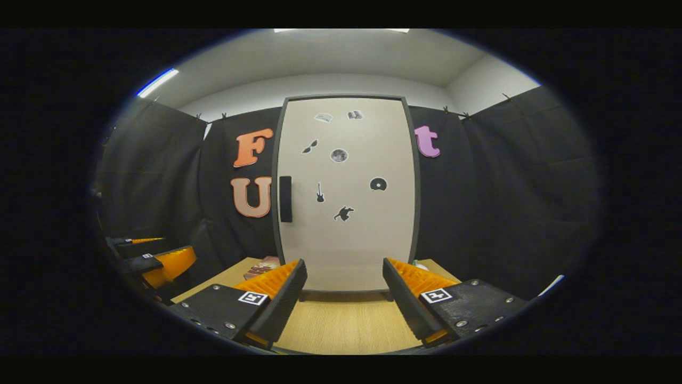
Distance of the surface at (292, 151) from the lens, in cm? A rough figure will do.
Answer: Depth: 46 centimetres.
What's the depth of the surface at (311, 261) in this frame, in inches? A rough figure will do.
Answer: 18 inches or so.
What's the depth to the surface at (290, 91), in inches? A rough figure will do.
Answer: Looks like 61 inches.
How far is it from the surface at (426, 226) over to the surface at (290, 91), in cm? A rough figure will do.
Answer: That's roughly 207 centimetres.
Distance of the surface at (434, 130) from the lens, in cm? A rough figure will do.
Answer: Close to 111 centimetres.
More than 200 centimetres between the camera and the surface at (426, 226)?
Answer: no
